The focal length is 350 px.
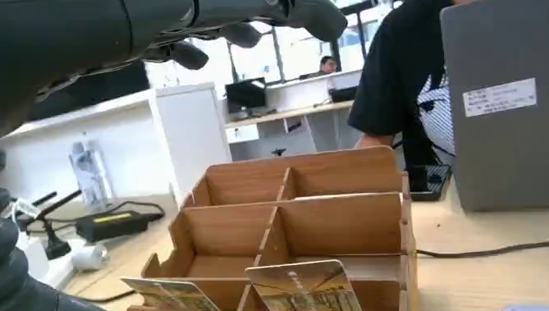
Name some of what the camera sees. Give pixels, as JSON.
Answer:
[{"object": "box", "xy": [297, 239]}]

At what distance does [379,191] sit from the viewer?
0.318 m

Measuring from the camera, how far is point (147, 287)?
0.227 m

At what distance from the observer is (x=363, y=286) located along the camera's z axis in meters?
0.220

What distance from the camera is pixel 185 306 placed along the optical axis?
0.234m

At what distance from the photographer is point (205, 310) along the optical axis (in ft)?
0.761

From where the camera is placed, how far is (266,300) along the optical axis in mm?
207
